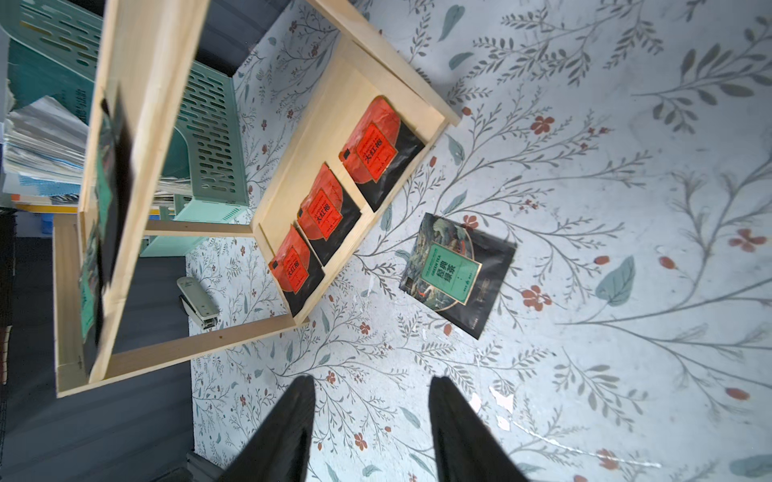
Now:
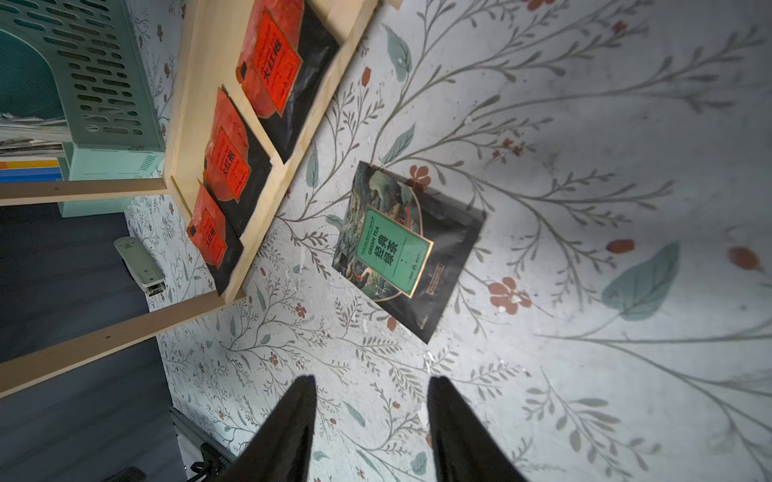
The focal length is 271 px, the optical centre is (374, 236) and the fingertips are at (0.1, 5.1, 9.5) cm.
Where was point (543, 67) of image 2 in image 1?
[545, 162]
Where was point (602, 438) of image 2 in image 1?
[610, 395]
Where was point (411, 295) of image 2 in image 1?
[465, 302]
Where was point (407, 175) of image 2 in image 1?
[461, 221]
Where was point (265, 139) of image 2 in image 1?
[358, 197]
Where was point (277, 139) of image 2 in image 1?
[369, 196]
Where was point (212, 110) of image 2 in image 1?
[312, 177]
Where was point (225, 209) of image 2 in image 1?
[313, 245]
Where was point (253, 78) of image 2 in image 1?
[354, 159]
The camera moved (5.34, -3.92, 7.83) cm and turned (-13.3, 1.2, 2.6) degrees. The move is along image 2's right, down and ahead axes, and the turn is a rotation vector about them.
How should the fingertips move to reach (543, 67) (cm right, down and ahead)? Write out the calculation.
Match in image 1: (545, 162)
Lens distortion: small
Corrected for the turn = (545, 162) rotated by (13.3, -1.2, -2.6) degrees = (549, 81)
Disparity in y = 81 - 67 = 14 px
Pixels from centre = 81 - 236 = -155 px
Depth = (focal length · move down - pixels from centre · move ahead) / disparity = (271 · (-3.92) - (-155) · 7.83) / 14 = (-1062.32 - (-1213.65)) / 14 = 151.33 / 14 = 10.8 cm
Right of the camera ≈ 6.8 cm
Down from the camera ≈ -6.3 cm
From the fingertips = (right, down, depth) - fingertips = (6.8, -6.3, 10.8) - (0.1, 5.1, 9.5) = (6.7, -11.4, 1.3) cm
Would the fingertips close on that exact spot? no
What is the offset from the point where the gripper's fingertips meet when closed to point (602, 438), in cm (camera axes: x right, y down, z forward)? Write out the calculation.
Match in image 1: (610, 395)
Lens distortion: small
Corrected for the turn = (610, 395) rotated by (13.3, -1.2, -2.6) degrees = (584, 308)
Disparity in y = 308 - 438 = -130 px
Pixels from centre = 308 - 236 = 72 px
Depth = (focal length · move down - pixels from centre · move ahead) / disparity = (271 · (-3.92) - 72 · 7.83) / (-130) = (-1062.32 - 563.76) / (-130) = -1626.08 / (-130) = 12.5 cm
Right of the camera ≈ 10.6 cm
Down from the camera ≈ 8.7 cm
From the fingertips = (right, down, depth) - fingertips = (10.6, 8.7, 12.5) - (0.1, 5.1, 9.5) = (10.5, 3.6, 3.0) cm
Would the fingertips close on that exact spot? no
